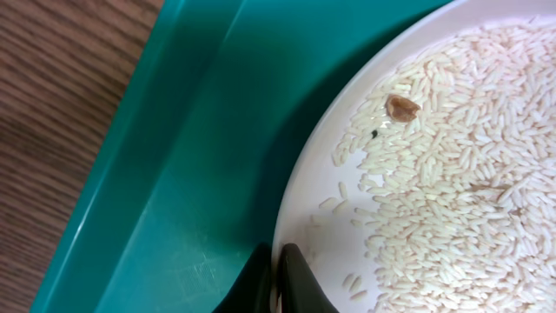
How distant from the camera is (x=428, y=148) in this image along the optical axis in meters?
0.097

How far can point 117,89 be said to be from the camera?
3.90 inches

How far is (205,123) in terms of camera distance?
9.8cm

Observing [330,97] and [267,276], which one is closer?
[267,276]

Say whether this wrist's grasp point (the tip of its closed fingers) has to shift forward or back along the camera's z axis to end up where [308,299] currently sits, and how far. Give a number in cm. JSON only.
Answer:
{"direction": "back", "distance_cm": 3.6}

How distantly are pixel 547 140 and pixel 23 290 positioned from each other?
0.204 m

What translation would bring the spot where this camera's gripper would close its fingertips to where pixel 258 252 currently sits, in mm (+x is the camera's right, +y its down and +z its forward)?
(-5, -6, -11)

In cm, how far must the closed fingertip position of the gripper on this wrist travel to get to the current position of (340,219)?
2.7

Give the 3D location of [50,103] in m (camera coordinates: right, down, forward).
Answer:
(-0.080, -0.019, 0.099)

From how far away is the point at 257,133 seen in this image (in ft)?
0.323

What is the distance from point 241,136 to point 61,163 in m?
0.068

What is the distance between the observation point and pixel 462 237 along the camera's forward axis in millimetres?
101

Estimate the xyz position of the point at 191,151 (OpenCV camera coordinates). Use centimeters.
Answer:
(-3.0, -0.1, 9.9)

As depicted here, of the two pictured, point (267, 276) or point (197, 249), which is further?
point (197, 249)

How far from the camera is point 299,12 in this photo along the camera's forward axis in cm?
9.2

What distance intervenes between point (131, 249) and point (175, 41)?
80 mm

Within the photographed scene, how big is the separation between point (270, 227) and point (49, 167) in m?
0.085

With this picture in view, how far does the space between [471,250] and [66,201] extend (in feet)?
0.497

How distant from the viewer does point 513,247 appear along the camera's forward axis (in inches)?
3.98

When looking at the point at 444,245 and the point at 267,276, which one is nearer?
the point at 267,276

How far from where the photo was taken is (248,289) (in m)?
0.063

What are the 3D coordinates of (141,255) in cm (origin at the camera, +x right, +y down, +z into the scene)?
(-5.3, 3.9, 11.0)

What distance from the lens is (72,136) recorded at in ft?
0.334

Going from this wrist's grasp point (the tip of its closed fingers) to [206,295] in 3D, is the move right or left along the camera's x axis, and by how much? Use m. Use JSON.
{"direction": "left", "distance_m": 0.028}
